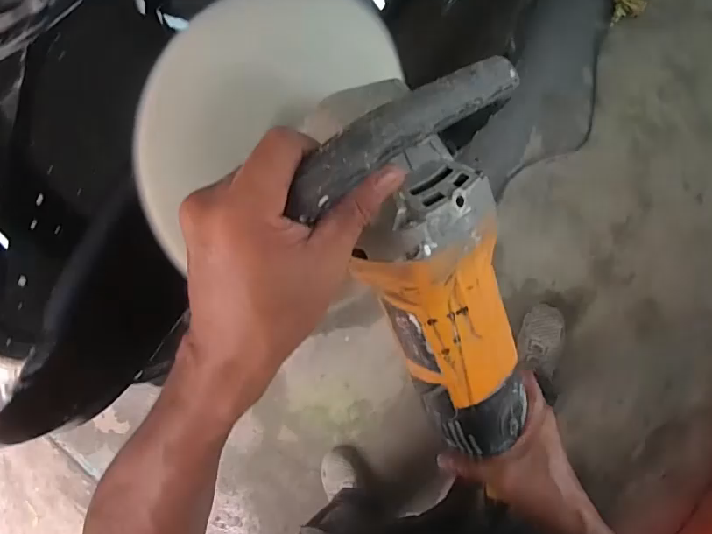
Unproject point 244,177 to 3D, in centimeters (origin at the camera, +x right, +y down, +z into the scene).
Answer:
(-4.8, -3.8, 22.5)

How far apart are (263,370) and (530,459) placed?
0.797 ft

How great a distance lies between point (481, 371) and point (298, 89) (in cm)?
23.4

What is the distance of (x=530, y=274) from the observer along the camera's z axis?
1302mm

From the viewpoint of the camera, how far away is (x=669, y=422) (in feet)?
4.097

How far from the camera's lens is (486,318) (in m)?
0.354

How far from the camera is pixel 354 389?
4.429 feet

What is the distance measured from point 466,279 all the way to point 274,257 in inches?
5.89

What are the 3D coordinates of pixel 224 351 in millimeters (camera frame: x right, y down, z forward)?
(-64, 40, 253)

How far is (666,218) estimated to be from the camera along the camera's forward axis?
1255 mm

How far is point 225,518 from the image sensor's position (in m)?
1.495

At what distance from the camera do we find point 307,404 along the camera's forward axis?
145.1 cm

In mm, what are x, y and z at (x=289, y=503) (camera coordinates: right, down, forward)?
(-194, 674, 1436)

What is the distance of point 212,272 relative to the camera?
236 millimetres

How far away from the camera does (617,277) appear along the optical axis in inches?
50.17
